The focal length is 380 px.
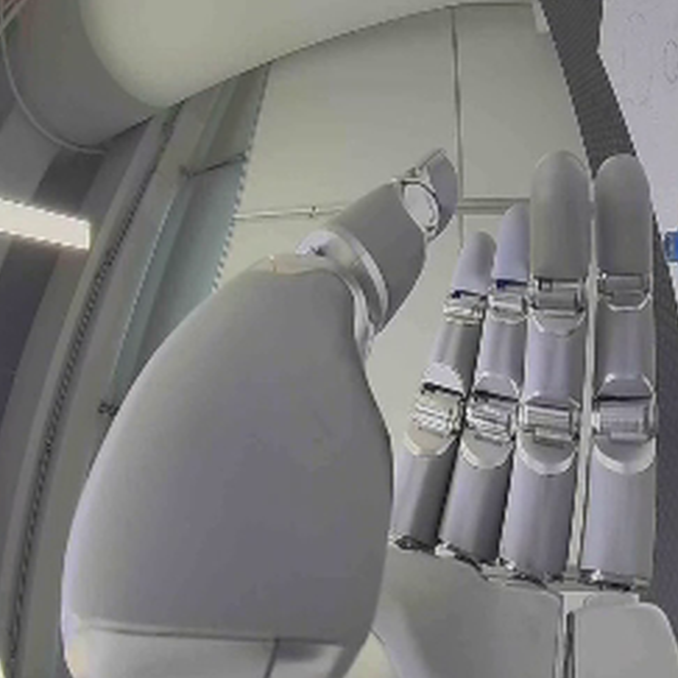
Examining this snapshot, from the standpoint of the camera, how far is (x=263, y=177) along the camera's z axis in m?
1.436

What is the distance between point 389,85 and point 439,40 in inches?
9.93

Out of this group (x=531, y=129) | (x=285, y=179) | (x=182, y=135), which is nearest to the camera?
(x=531, y=129)

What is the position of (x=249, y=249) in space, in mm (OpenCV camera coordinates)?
(-331, -263, 1374)

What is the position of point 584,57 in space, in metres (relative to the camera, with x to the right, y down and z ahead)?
(0.280, -0.262, 0.336)

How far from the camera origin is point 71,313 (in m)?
1.625

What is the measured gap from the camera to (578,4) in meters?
0.317

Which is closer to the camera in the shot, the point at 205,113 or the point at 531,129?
the point at 531,129

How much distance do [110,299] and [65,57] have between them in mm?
966

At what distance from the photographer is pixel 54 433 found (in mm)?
1662

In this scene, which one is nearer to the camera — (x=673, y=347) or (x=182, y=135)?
(x=673, y=347)

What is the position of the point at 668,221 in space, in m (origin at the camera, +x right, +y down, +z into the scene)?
(0.238, -0.068, 0.207)

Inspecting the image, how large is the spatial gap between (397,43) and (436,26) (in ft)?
0.549

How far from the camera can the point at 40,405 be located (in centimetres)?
156.5

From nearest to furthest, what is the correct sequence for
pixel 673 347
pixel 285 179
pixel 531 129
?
pixel 673 347 → pixel 531 129 → pixel 285 179

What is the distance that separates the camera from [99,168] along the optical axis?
187.5cm

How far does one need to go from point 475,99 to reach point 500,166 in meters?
0.243

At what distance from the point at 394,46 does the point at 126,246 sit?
57.73 inches

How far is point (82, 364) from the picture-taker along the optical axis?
167.1cm

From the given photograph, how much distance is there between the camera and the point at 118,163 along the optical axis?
1.721m

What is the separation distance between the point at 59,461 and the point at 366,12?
212.6 centimetres

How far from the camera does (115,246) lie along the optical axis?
174.3 cm

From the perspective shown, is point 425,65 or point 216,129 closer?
point 425,65
